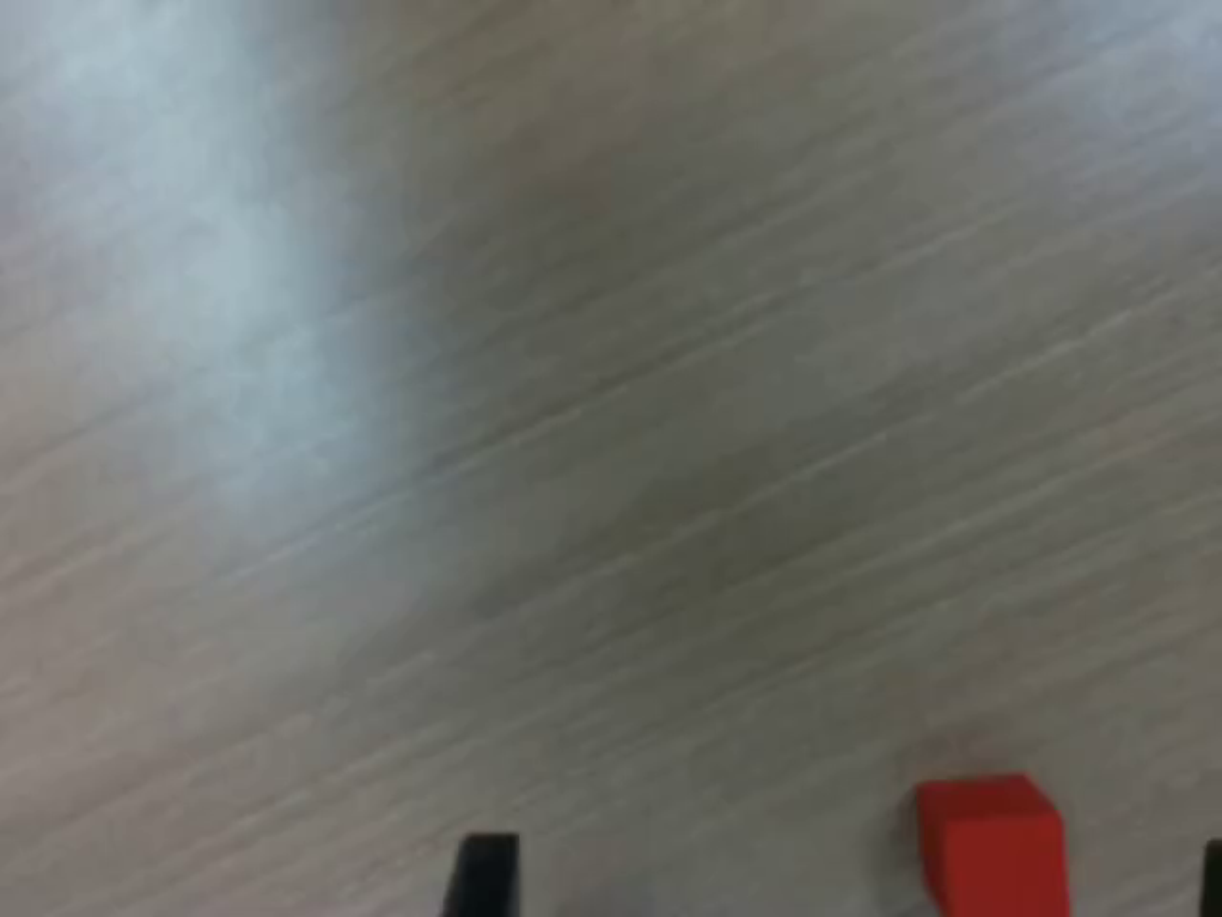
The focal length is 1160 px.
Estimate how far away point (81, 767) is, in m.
0.285
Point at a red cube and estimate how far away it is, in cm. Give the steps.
Pixel: (990, 830)
Opposite edges: (923, 855), (1064, 843)
Span in the image = sqrt((1064 - 923)**2 + (855 - 843)**2) = 142 px
Physical span ~ 3.1 cm
Depth = focal length * physical span / span in the image = 1160 * 3.1 / 142 = 25.3 cm
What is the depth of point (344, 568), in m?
0.279
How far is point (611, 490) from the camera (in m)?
0.275
